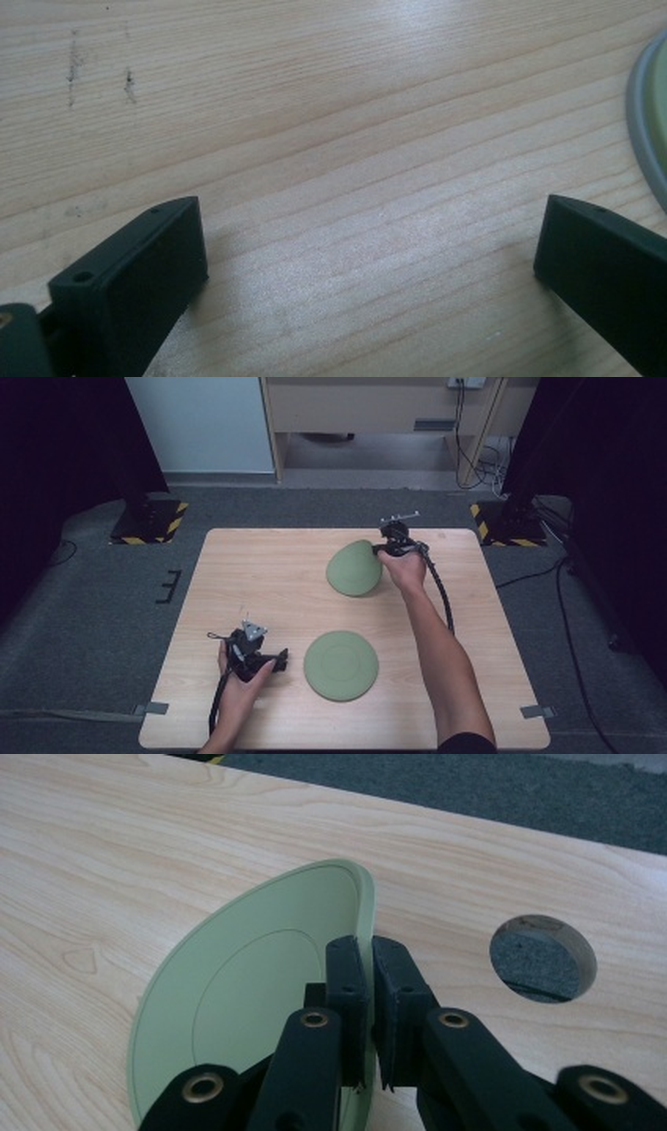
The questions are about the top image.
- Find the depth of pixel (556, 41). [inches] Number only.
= 5.4
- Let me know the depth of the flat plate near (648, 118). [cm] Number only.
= 11.3
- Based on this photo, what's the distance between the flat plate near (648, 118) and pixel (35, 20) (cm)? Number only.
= 23.8
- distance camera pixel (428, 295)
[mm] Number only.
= 95
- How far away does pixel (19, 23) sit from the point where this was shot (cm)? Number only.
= 14.3
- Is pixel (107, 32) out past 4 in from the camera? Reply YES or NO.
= YES
